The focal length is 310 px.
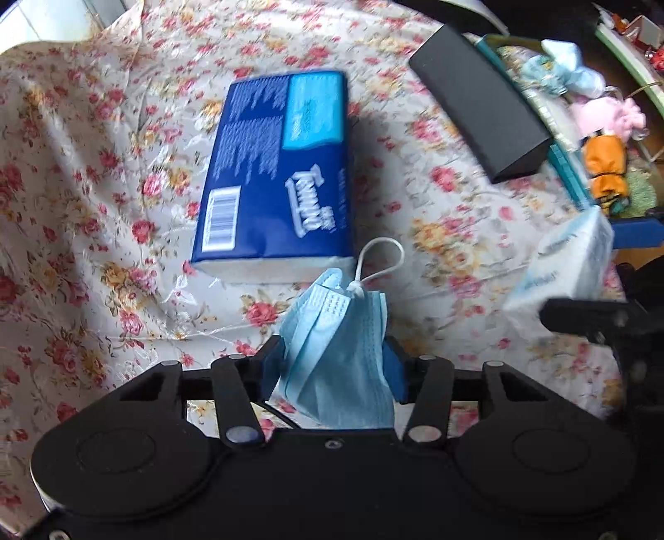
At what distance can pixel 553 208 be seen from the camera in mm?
219

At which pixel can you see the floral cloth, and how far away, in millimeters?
(83,187), 216 millimeters

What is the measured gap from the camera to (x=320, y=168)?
6.61 inches

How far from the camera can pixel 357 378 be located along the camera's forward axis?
0.125m

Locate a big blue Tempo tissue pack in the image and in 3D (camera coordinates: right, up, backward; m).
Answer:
(278, 175), at (-0.031, 0.054, -0.168)

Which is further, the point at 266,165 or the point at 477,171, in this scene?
the point at 477,171

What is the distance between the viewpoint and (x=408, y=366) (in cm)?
10.5

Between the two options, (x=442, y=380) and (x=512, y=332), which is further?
(x=512, y=332)

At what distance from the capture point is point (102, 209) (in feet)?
0.728

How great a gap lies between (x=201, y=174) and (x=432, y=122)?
20.7 centimetres

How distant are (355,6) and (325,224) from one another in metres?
0.371

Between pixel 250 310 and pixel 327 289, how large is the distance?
0.096 m

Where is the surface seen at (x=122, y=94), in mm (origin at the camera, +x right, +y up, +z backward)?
(-250, 208, -258)

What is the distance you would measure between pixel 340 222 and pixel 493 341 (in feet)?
0.439

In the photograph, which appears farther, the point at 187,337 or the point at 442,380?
the point at 187,337

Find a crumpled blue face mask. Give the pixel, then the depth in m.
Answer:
[336, 353], 0.124 m

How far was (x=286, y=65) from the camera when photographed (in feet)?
0.899

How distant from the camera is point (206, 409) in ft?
0.613

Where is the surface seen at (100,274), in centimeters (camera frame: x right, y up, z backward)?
(-19.3, -0.3, -20.3)

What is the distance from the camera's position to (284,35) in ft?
0.949
